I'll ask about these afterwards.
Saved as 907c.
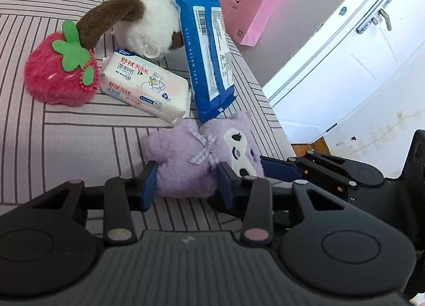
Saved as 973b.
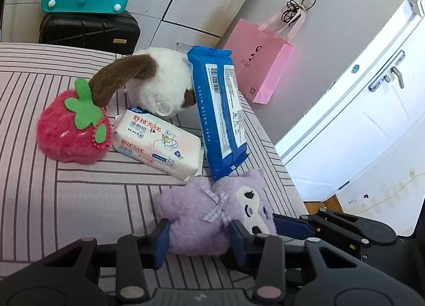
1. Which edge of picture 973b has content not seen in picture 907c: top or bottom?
Top.
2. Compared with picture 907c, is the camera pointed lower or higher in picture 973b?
Higher.
